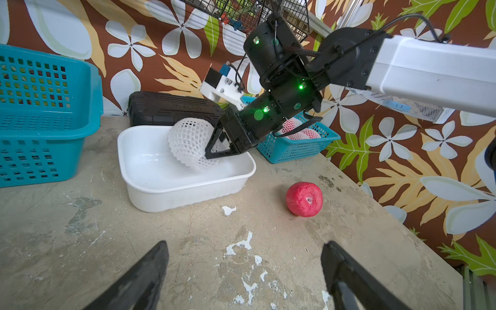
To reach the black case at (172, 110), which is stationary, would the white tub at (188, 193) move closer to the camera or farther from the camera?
farther
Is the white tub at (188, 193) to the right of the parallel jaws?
No.
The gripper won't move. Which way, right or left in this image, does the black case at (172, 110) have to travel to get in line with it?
right
